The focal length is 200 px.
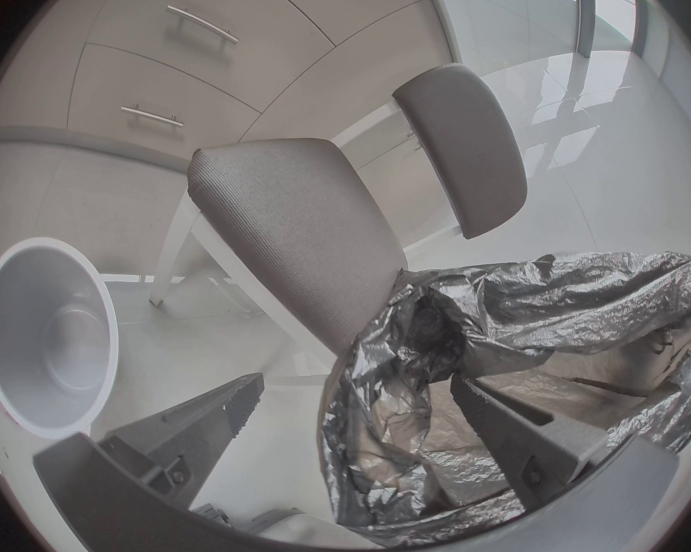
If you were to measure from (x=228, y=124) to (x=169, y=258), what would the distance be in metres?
0.371

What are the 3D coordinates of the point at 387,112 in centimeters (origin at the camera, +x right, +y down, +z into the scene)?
(8.6, -35.3, 35.6)

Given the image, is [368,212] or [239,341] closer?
[368,212]

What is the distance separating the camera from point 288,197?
0.185m

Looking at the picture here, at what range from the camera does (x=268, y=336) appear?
60.5cm

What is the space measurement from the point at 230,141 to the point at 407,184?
704mm

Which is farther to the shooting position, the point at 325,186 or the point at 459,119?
the point at 459,119

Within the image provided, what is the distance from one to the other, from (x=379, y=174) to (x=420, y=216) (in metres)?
0.356

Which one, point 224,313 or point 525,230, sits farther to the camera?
point 525,230

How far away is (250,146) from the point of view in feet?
0.566

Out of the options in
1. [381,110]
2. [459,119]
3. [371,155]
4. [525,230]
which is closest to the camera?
[459,119]

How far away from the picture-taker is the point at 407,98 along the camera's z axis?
31.3 centimetres

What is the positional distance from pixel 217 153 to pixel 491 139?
1.613 ft

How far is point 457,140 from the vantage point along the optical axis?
33.9cm

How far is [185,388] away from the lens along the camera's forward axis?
35.8 cm

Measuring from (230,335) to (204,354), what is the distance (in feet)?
0.304

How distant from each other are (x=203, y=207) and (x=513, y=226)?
3.558ft

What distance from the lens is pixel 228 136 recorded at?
40.9 cm

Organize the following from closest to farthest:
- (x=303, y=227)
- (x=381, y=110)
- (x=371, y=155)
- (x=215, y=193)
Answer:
1. (x=215, y=193)
2. (x=303, y=227)
3. (x=381, y=110)
4. (x=371, y=155)

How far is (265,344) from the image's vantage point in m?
0.583

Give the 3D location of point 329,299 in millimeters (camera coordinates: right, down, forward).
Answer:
(-15, 22, 183)

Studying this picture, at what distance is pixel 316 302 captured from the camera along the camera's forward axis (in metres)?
0.176

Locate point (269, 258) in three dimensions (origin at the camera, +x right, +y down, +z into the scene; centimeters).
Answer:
(-6.1, -1.4, 15.6)
